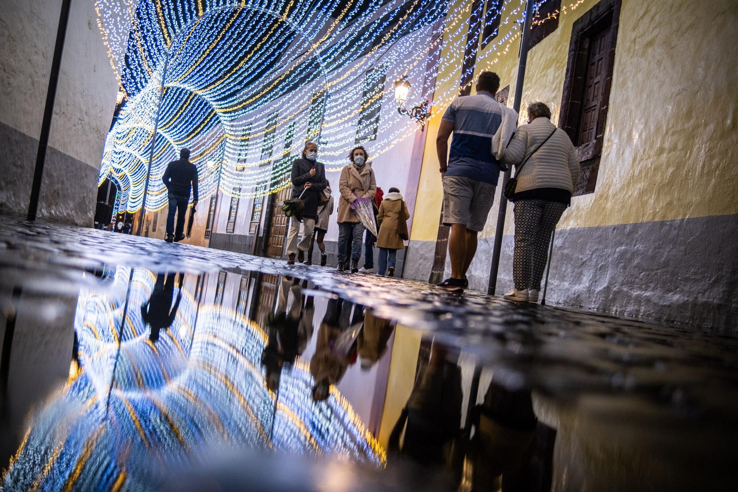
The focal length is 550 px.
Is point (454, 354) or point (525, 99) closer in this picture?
point (454, 354)

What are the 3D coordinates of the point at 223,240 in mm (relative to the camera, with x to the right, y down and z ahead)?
(-6404, -244, 24047)

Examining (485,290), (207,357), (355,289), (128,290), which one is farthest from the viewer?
(485,290)

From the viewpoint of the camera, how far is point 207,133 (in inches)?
1029

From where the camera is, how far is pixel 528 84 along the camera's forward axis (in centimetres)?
836

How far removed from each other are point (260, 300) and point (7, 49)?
6.39m

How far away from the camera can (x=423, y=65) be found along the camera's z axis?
481 inches

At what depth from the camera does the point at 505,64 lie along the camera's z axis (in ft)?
29.6

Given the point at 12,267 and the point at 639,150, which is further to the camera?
the point at 639,150

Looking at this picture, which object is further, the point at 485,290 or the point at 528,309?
the point at 485,290

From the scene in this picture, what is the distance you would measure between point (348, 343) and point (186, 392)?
67 centimetres

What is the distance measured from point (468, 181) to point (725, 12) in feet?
8.22

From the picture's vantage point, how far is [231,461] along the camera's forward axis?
0.42m

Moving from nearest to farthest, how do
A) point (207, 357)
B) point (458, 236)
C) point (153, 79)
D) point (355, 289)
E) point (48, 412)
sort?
point (48, 412) < point (207, 357) < point (355, 289) < point (458, 236) < point (153, 79)

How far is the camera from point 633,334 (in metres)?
2.55

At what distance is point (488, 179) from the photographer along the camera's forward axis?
4887mm

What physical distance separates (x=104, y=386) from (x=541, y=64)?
27.9ft

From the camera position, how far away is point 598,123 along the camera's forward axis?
629 centimetres

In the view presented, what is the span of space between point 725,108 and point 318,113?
14.1 meters

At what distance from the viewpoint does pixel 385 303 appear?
257 centimetres

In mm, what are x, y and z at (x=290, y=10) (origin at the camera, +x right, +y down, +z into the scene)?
(-1798, -5415, 12562)

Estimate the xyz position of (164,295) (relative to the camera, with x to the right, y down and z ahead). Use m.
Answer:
(-0.57, 0.14, 1.52)

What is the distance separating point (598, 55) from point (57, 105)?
763 centimetres
